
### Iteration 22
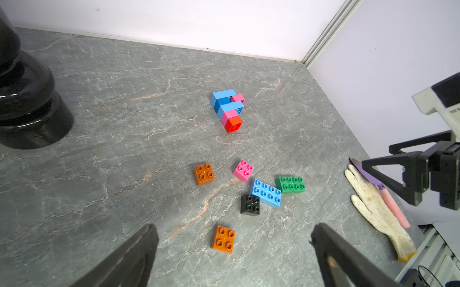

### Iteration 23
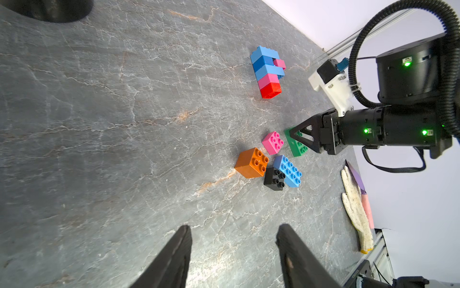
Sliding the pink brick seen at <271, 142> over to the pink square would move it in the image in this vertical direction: up.
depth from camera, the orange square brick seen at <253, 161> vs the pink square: closer
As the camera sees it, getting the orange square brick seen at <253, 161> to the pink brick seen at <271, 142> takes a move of 0.045 meters to the right, 0.027 meters up and 0.064 meters forward.
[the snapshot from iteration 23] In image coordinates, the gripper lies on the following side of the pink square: left.
